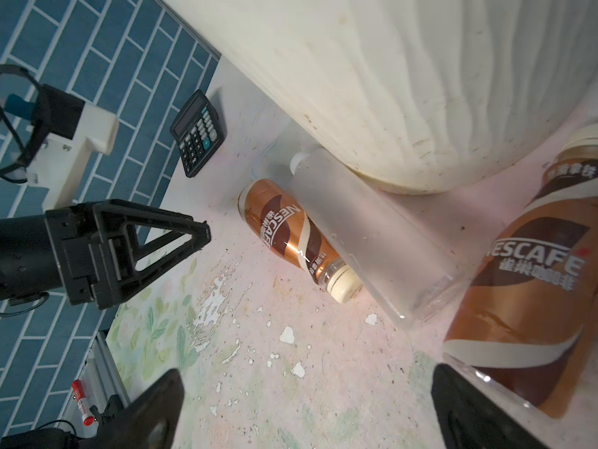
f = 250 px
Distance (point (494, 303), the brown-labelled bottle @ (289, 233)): 170 mm
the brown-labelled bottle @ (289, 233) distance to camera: 254 mm
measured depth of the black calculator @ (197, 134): 546 mm
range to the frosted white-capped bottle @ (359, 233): 201 mm
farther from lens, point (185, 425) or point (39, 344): point (39, 344)
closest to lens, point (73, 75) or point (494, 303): point (494, 303)
